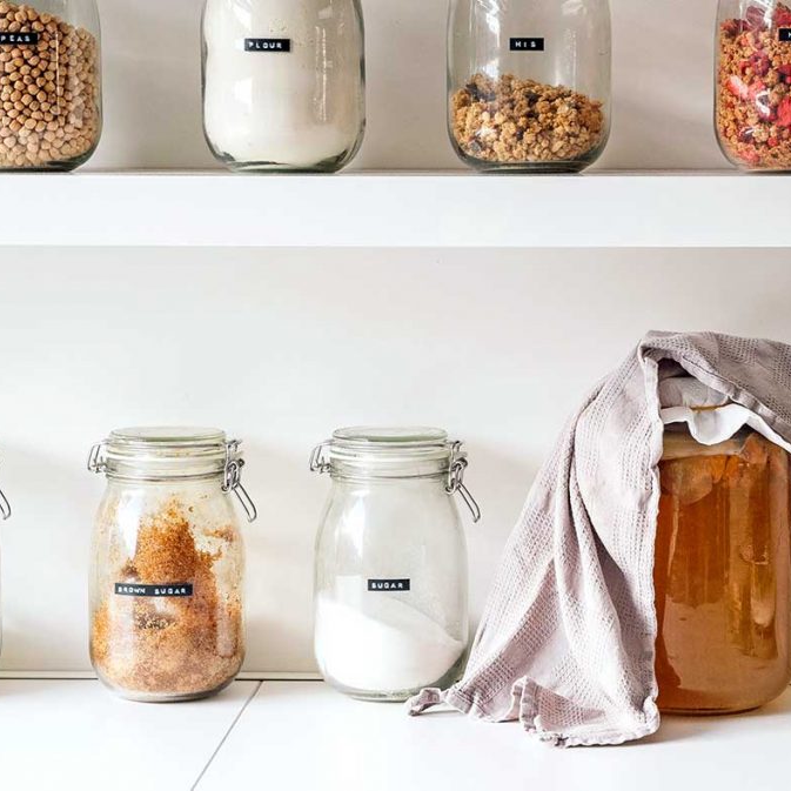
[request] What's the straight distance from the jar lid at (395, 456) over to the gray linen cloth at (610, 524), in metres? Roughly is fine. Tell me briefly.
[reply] Somewhere around 0.2 meters.
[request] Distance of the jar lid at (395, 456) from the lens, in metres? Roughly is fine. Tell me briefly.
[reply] Looks like 1.8 meters.
